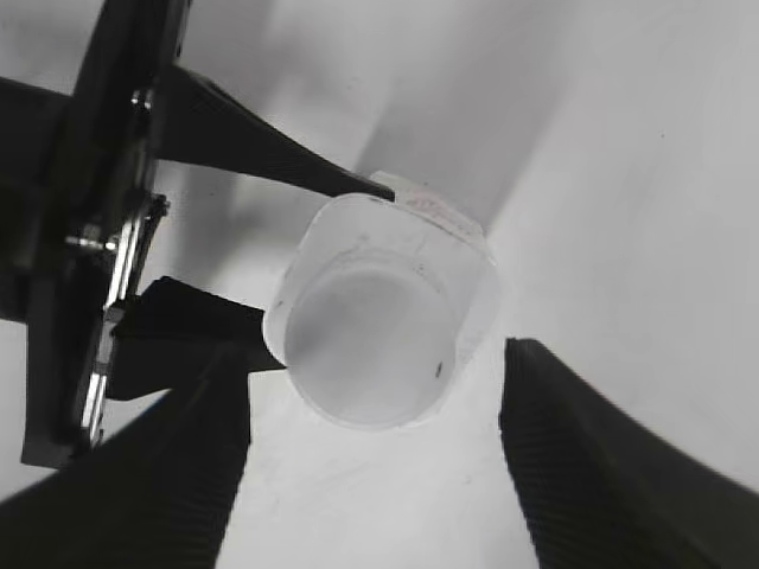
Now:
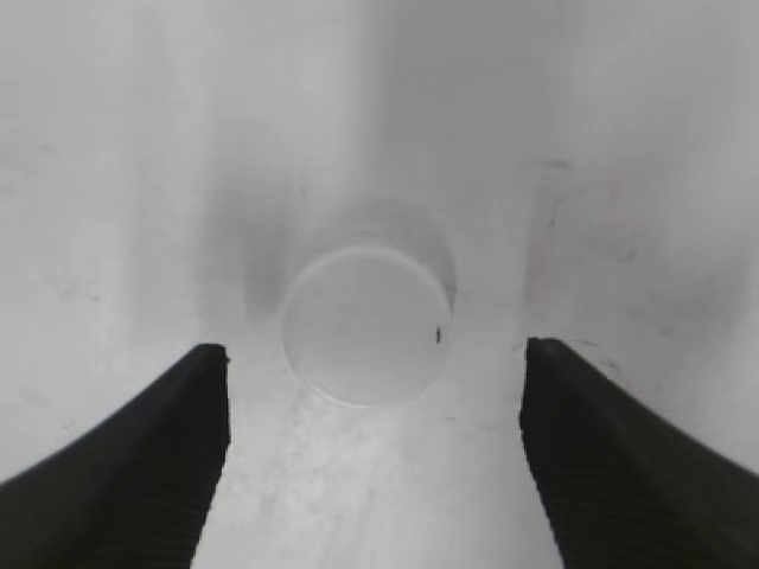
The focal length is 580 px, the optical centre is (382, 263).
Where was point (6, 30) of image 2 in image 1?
[554, 223]
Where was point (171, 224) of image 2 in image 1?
[581, 346]
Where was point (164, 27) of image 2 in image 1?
[636, 255]
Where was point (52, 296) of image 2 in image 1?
[497, 355]
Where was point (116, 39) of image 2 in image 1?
[609, 251]
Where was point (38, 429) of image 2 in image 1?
[447, 417]
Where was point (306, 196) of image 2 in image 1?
[661, 361]
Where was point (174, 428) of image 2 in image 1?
on the gripper
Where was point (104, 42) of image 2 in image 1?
[602, 249]
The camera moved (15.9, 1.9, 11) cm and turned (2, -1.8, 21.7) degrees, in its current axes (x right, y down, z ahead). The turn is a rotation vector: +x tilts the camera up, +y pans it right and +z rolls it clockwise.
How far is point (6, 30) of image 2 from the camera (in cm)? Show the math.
In image 1: (554, 223)
Lens distortion: small
Without the rotation = (554, 223) rotated by (-2, 1.8, -21.7) degrees = (549, 178)
Shift in x = 549 − 6 = 543 px
Pixels from centre = 549 − 382 = 167 px
Depth = (focal length × move right − pixels from centre × move ahead) ÷ shift = (580 × 15.9 − 167 × 11) ÷ 543 = (9222 − 1837) ÷ 543 = 7385 ÷ 543 = 13.6 cm
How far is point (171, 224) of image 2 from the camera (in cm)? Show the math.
In image 1: (581, 346)
Lens distortion: small
Without the rotation = (581, 346) rotated by (-2, 1.8, -21.7) degrees = (623, 283)
Shift in x = 623 − 171 = 452 px
Pixels from centre = 623 − 382 = 241 px
Depth = (focal length × move right − pixels from centre × move ahead) ÷ shift = (580 × 15.9 − 241 × 11) ÷ 452 = (9222 − 2651) ÷ 452 = 6571 ÷ 452 = 14.5 cm
